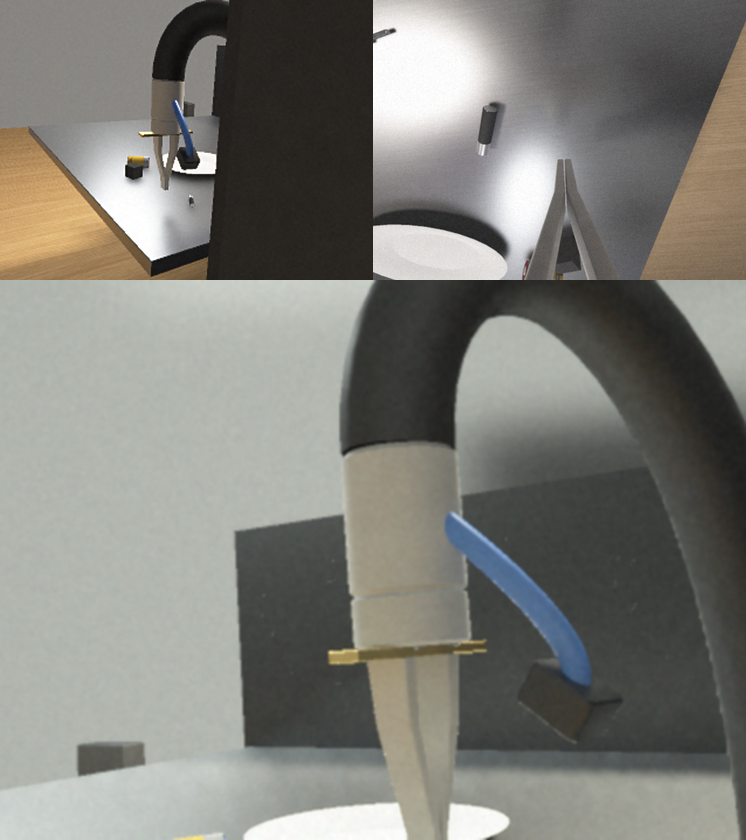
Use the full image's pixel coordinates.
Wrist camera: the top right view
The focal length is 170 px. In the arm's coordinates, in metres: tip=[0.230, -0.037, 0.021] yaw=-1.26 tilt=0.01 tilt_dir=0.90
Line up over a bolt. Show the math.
Bolt: at (380, 34)
Spot straight below the gripper: (562, 138)
Error right in the picture ~ -0.106 m
Error up in the picture ~ 0.081 m
Picture right, in the arm's axes = (cos(yaw), sin(yaw)) = (cos(-1.26), sin(-1.26)) = (0.306, -0.952)
Picture up, in the arm's axes = (-sin(yaw), cos(yaw)) = (0.952, 0.306)
Move = error right * picture right + error up * picture up = -0.106 * (0.306, -0.952) + 0.081 * (0.952, 0.306) = (0.045, 0.126) m
Target = tip + move = (0.230, -0.037) + (0.045, 0.126) = (0.275, 0.089) m
Length of the move = sqrt(0.045**2 + 0.126**2) = 0.134 m
Lined up before the move (within 0.02 m)? 0.134 >= 0.02, so no
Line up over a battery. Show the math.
Battery: at (486, 129)
Spot straight below the gripper: (562, 138)
Error right in the picture ~ -0.059 m
Error up in the picture ~ 0.017 m
Picture right, in the arm's axes = (cos(yaw), sin(yaw)) = (cos(-1.26), sin(-1.26)) = (0.306, -0.952)
Picture up, in the arm's axes = (-sin(yaw), cos(yaw)) = (0.952, 0.306)
Move = error right * picture right + error up * picture up = -0.059 * (0.306, -0.952) + 0.017 * (0.952, 0.306) = (-0.002, 0.061) m
Target = tip + move = (0.230, -0.037) + (-0.002, 0.061) = (0.228, 0.024) m
Length of the move = sqrt((-0.002)**2 + 0.061**2) = 0.061 m
Lined up before the move (within 0.02 m)? 0.061 >= 0.02, so no
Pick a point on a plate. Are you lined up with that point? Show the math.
Plate: at (432, 254)
Spot straight below the gripper: (562, 138)
Error right in the picture ~ -0.210 m
Error up in the picture ~ -0.212 m
Picture right, in the arm's axes = (cos(yaw), sin(yaw)) = (cos(-1.26), sin(-1.26)) = (0.306, -0.952)
Picture up, in the arm's axes = (-sin(yaw), cos(yaw)) = (0.952, 0.306)
Move = error right * picture right + error up * picture up = -0.210 * (0.306, -0.952) + (-0.212) * (0.952, 0.306) = (-0.266, 0.135) m
Target = tip + move = (0.230, -0.037) + (-0.266, 0.135) = (-0.036, 0.098) m
Length of the move = sqrt((-0.266)**2 + 0.135**2) = 0.298 m
Lined up (within 0.02 m)? 0.298 >= 0.02, so no
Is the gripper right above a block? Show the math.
Block: at (567, 256)
Spot straight below the gripper: (562, 138)
Error right in the picture ~ 0.003 m
Error up in the picture ~ -0.172 m
Picture right, in the arm's axes = (cos(yaw), sin(yaw)) = (cos(-1.26), sin(-1.26)) = (0.306, -0.952)
Picture up, in the arm's axes = (-sin(yaw), cos(yaw)) = (0.952, 0.306)
Move = error right * picture right + error up * picture up = 0.003 * (0.306, -0.952) + (-0.172) * (0.952, 0.306) = (-0.163, -0.055) m
Target = tip + move = (0.230, -0.037) + (-0.163, -0.055) = (0.067, -0.092) m
Length of the move = sqrt((-0.163)**2 + (-0.055)**2) = 0.172 m
Lined up (within 0.02 m)? 0.172 >= 0.02, so no
